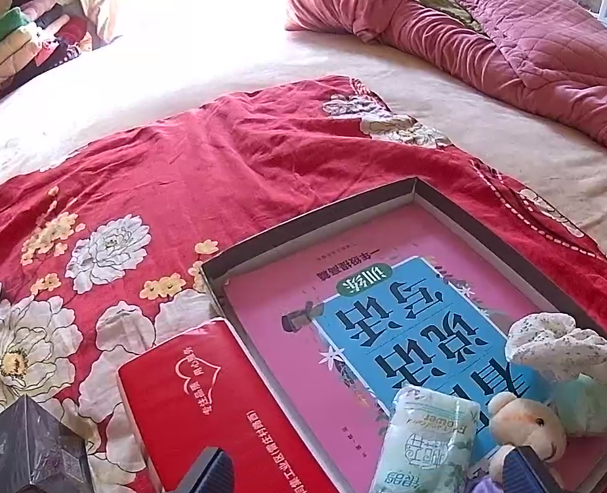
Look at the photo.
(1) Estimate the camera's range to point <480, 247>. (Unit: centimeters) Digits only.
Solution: 33.6
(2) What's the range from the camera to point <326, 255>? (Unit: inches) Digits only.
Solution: 13.7
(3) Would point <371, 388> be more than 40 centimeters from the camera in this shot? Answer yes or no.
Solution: no
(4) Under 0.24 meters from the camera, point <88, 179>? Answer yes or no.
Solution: no
